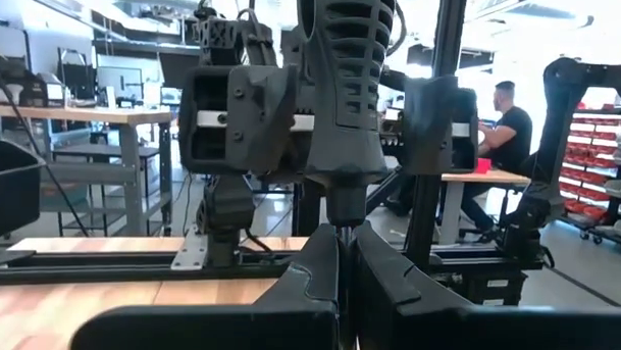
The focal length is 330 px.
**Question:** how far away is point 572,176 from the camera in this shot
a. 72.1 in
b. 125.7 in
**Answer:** b

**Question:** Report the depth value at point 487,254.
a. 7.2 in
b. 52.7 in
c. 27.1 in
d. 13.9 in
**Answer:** c

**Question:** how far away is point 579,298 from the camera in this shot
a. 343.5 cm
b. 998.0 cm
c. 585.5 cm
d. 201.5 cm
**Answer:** d

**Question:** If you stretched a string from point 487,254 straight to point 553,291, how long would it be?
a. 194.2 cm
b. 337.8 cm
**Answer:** a

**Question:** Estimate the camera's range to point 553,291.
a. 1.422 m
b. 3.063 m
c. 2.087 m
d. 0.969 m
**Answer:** c

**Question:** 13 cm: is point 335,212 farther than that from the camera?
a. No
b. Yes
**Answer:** a

